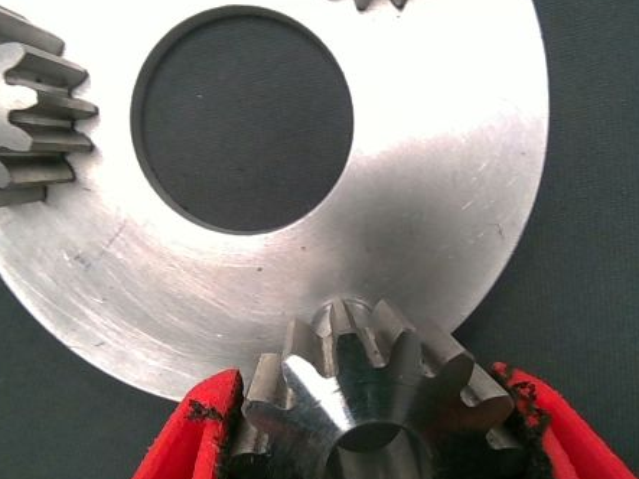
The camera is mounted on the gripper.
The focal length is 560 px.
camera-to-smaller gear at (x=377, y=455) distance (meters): 0.086
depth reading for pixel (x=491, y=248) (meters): 0.128
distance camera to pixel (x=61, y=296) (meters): 0.131
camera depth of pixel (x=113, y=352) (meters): 0.133
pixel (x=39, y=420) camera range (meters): 0.144
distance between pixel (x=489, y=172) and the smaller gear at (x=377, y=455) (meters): 0.069
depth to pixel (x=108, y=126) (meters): 0.125
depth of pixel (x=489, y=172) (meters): 0.125
